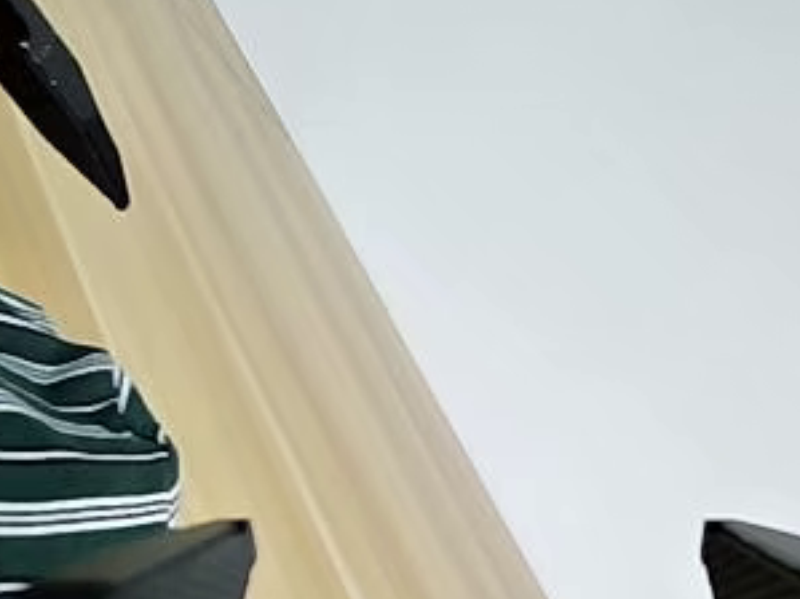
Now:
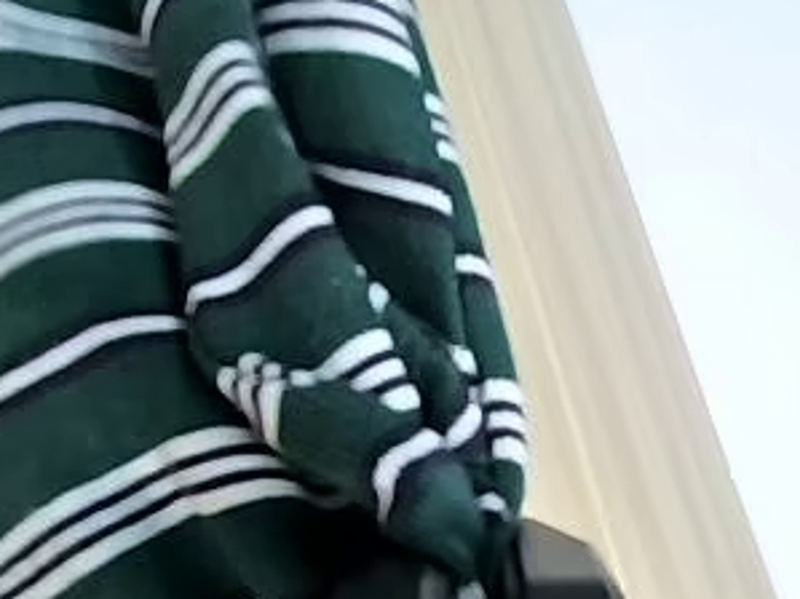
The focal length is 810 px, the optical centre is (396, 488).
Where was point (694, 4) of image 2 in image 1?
[397, 164]
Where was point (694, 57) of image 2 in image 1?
[405, 210]
